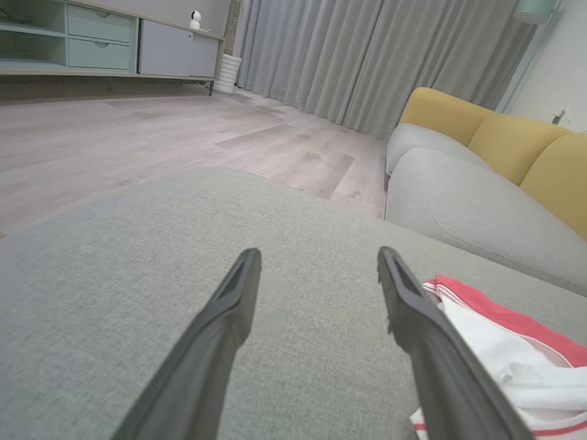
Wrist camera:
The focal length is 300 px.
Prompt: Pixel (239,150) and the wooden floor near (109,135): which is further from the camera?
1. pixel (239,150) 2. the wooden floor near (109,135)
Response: 1

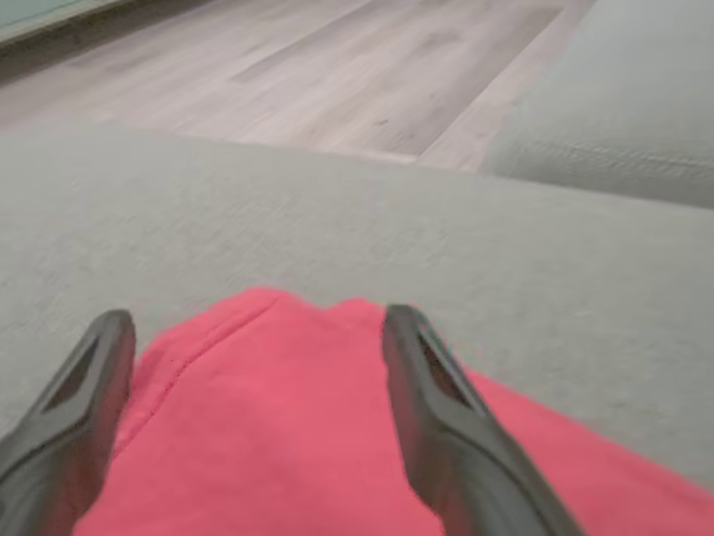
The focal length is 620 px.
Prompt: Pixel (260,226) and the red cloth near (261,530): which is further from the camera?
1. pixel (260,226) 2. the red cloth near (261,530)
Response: 1

